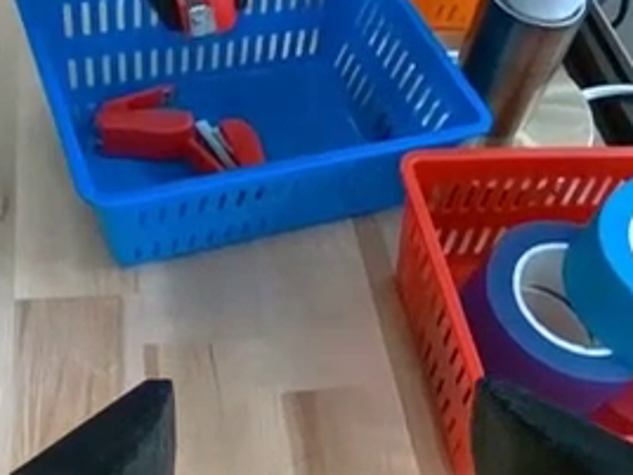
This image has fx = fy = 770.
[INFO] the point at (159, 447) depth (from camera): 9.0 centimeters
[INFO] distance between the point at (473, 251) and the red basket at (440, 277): 7.7 centimeters
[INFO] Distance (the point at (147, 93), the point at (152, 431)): 25.8 centimeters
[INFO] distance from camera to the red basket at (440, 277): 24.3 centimeters
